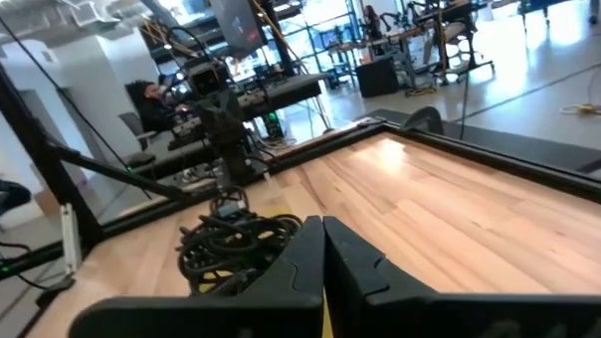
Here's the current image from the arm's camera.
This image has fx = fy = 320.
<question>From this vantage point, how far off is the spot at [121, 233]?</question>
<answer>0.724m</answer>
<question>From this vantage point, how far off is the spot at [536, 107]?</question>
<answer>3.034m</answer>
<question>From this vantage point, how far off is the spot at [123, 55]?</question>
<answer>5.044m</answer>
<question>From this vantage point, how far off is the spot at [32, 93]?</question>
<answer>4.375m</answer>
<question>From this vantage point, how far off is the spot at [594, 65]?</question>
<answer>3.516m</answer>
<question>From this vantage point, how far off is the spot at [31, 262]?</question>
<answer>0.701m</answer>
